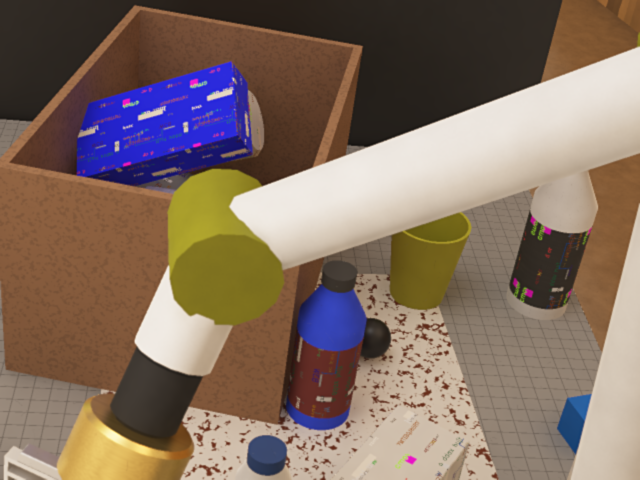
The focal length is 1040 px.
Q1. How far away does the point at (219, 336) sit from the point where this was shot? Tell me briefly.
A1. The depth is 57.9 cm.

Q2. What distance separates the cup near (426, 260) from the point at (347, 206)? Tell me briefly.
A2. Estimated: 56.5 cm.

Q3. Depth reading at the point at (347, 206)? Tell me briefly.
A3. Close to 52.6 cm.

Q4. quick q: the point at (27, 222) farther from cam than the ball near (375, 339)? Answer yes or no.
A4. No.

